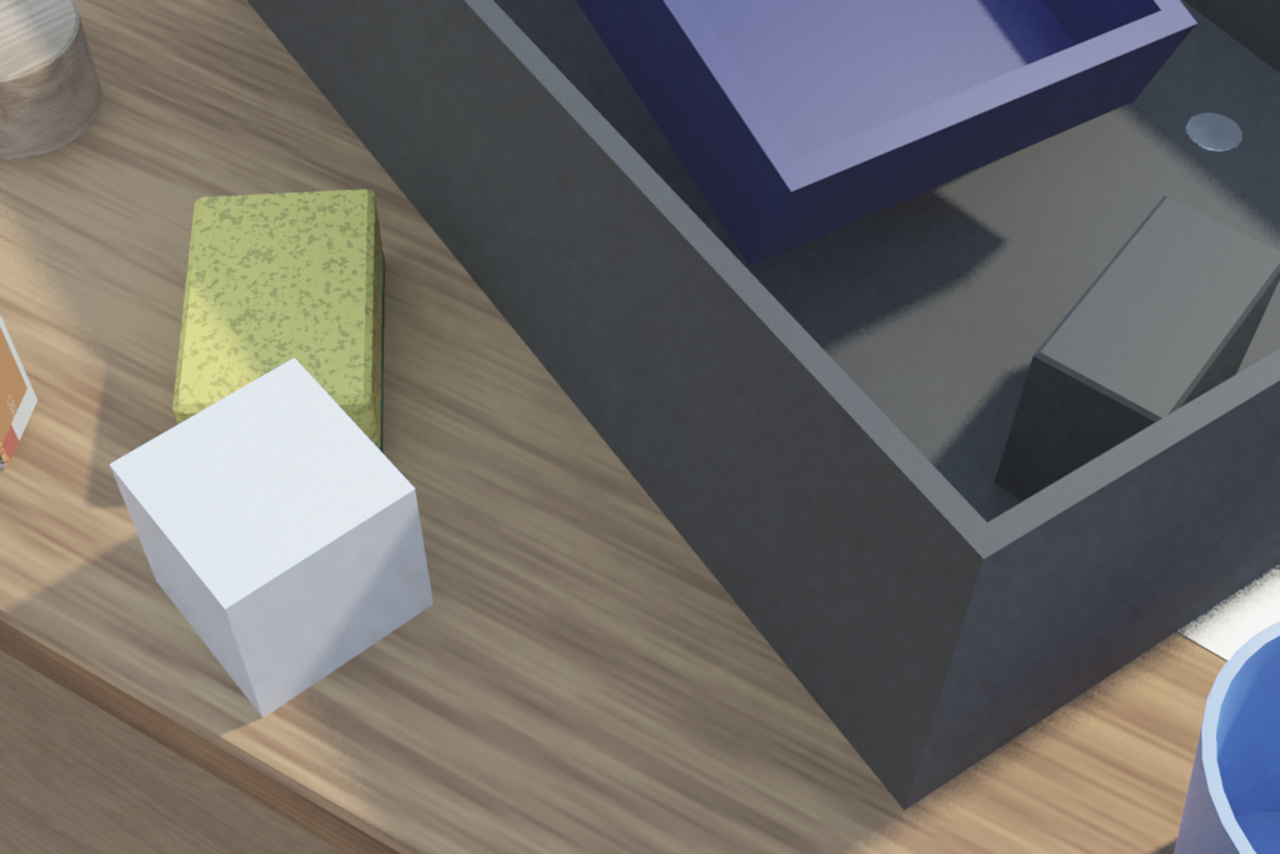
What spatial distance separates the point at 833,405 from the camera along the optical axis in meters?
0.38

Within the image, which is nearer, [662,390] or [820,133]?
[662,390]

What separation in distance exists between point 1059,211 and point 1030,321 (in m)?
0.05

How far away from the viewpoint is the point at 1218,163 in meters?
0.59

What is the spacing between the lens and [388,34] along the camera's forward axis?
518 mm

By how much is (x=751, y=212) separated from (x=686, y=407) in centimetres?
5.7

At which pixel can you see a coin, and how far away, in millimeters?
[1213, 133], 593 millimeters

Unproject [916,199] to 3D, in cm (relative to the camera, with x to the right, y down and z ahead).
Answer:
(9.3, -7.7, 57.5)

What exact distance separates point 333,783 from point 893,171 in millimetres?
223

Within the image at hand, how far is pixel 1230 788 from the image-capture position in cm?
42.6

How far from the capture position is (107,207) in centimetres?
57.3

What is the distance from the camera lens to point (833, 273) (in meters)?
0.55

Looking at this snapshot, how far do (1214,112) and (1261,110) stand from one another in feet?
0.06

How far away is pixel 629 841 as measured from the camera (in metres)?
0.44

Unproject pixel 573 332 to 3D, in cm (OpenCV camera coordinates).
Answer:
(-1.9, -2.7, 49.6)

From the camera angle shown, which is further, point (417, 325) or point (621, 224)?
point (417, 325)

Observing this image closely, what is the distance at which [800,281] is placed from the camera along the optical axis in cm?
55.1

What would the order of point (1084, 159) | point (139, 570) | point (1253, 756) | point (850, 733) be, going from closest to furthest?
point (1253, 756) → point (850, 733) → point (139, 570) → point (1084, 159)
